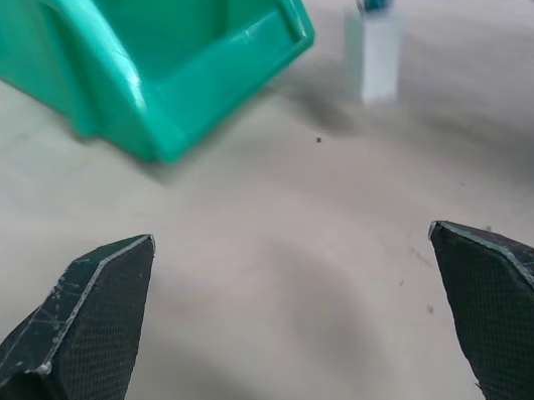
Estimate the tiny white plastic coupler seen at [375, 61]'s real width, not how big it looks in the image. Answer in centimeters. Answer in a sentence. To grasp the tiny white plastic coupler seen at [375, 61], the gripper must open about 2.5 centimeters.
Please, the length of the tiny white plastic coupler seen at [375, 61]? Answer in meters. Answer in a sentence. The longest measurement of the tiny white plastic coupler seen at [375, 61] is around 0.039 meters.
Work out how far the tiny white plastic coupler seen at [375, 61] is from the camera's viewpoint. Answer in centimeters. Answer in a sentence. Seen from the camera, the tiny white plastic coupler seen at [375, 61] lies at a depth of 18.2 centimeters.
